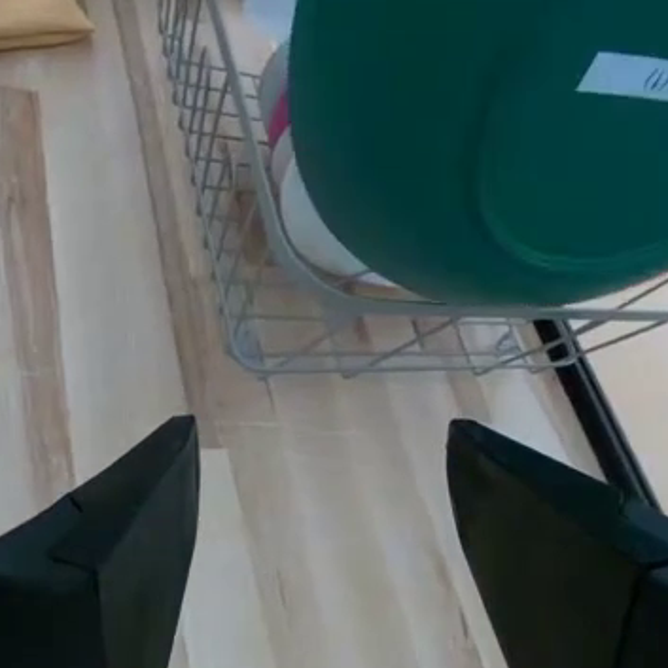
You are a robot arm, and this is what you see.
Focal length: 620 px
claw alignment to the green plate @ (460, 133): 0.049 m right and 0.049 m up.
TCP to the rack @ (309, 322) along tool axis: 0.323 m.
remaining TCP advance to the green plate: 0.116 m.
